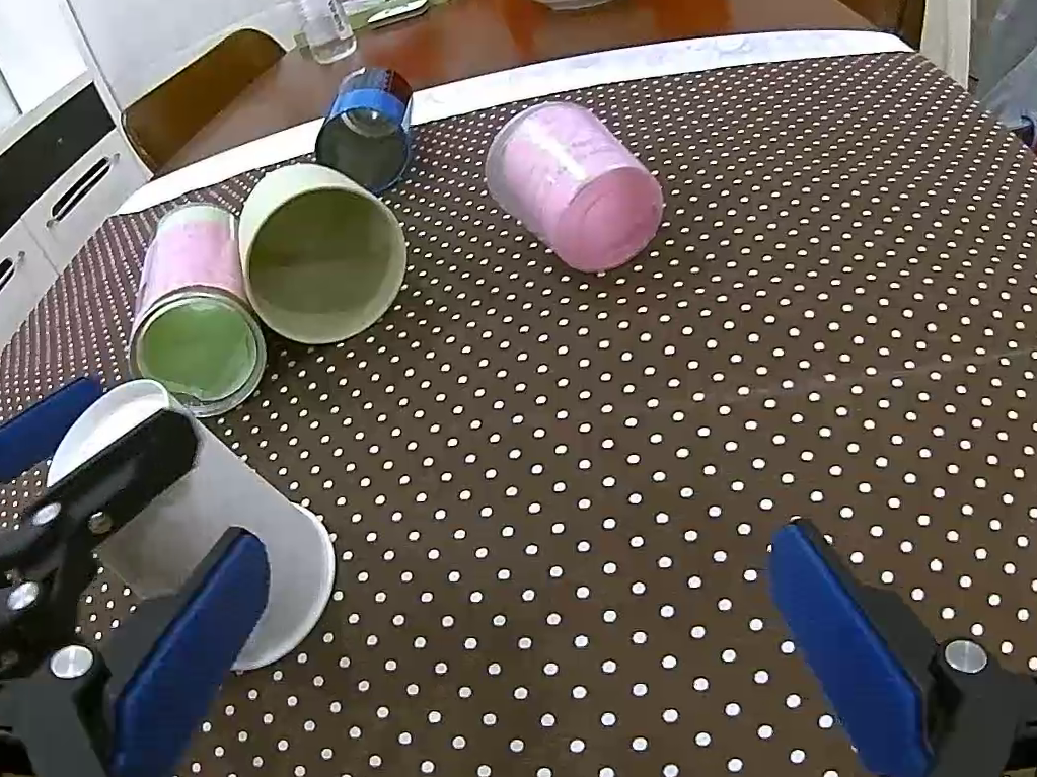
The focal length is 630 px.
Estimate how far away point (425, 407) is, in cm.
26.0
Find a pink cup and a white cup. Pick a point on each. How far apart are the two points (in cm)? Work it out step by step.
Pink cup: pixel (557, 168), depth: about 26.8 cm
White cup: pixel (224, 493), depth: about 17.1 cm
Offset in the image plane: about 16.3 cm
Depth offset = 26.8 - 17.1 = 9.7 cm
Straight-line distance = sqrt(offset in the image plane^2 + depth offset^2) = sqrt(16.3^2 + 9.7^2) = 19.0 cm
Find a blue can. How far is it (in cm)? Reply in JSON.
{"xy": [365, 141], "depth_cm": 38.9}
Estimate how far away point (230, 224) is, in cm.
34.6
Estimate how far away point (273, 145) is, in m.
0.580
